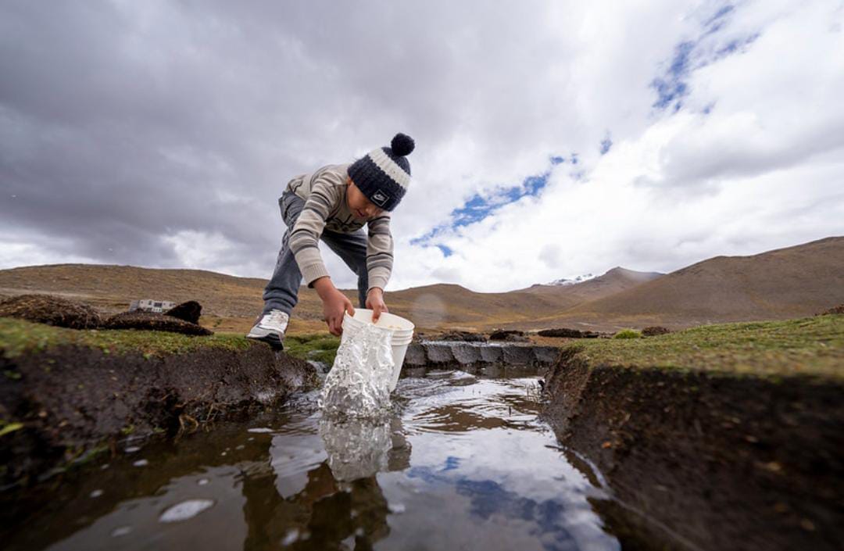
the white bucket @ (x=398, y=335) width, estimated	23 cm.
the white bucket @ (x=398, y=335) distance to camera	135 cm.
